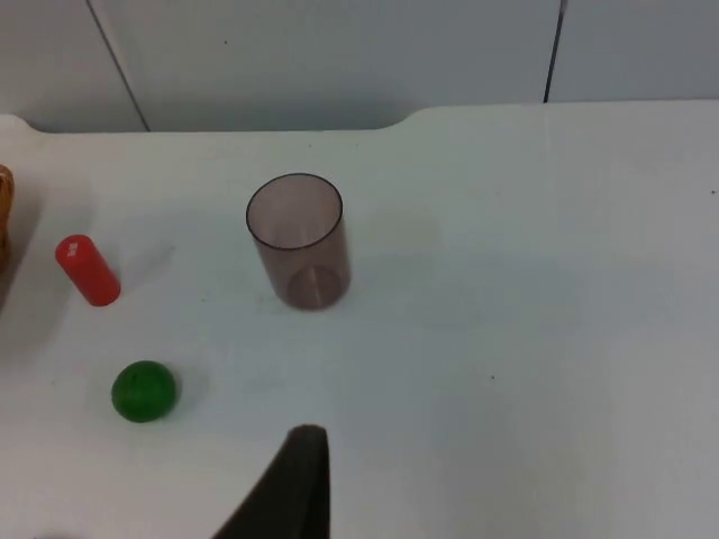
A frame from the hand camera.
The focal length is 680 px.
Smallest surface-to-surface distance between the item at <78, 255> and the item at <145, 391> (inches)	4 in
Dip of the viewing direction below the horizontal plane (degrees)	53°
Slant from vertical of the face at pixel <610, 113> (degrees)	90°
